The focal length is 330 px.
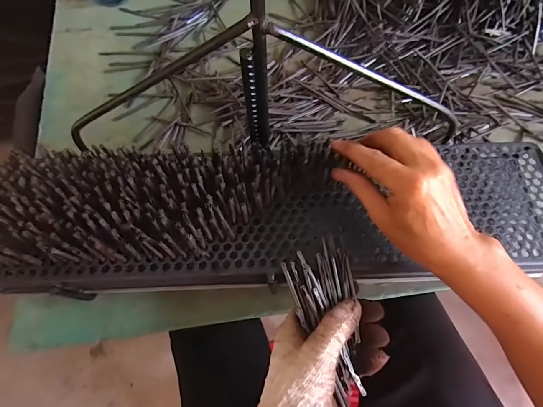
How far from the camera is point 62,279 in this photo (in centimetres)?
31.9

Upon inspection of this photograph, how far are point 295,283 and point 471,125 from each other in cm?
34.8

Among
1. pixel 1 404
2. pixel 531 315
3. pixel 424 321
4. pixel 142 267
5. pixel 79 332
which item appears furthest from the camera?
pixel 1 404

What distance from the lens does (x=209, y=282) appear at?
31.9 cm

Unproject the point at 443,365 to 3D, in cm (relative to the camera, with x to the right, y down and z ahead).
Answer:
(21.2, 20.0, 40.3)

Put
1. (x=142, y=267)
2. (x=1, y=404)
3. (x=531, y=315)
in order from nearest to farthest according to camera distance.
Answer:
(x=531, y=315), (x=142, y=267), (x=1, y=404)

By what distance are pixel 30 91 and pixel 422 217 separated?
0.55 meters

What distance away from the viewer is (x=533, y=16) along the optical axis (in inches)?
20.18

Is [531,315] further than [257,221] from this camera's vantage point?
No

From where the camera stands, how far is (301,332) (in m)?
0.29

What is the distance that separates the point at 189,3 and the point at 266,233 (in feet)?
1.54

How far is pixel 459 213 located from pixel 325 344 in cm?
14.6

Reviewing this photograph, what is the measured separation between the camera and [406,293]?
389 millimetres

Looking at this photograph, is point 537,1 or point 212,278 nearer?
point 212,278

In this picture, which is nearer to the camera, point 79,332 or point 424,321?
point 79,332

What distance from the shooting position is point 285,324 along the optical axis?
0.30 meters

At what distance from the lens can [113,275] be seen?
318 millimetres

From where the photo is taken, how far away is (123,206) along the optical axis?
0.31 meters

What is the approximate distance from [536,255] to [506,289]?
121mm

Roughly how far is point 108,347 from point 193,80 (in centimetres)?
77.0

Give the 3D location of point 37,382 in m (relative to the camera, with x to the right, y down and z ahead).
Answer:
(-0.611, 0.469, 0.870)

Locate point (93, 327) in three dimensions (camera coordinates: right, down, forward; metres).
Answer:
(-0.198, 0.138, 0.368)

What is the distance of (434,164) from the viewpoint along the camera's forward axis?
245 millimetres
